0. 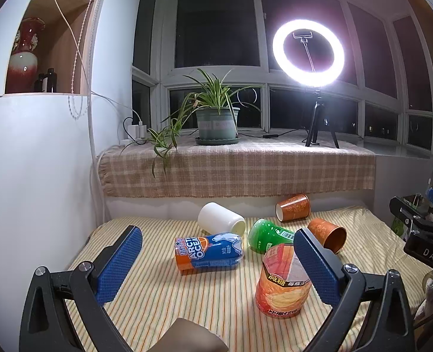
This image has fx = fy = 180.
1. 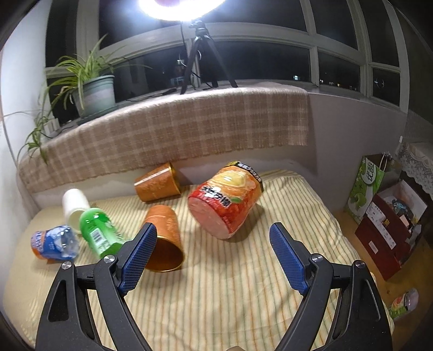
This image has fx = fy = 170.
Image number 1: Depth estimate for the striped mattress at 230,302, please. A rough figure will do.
About 16 centimetres
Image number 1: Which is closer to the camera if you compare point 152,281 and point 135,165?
Point 152,281
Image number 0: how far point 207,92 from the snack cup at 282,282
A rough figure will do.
About 53 centimetres
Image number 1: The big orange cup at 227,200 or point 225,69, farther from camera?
Point 225,69
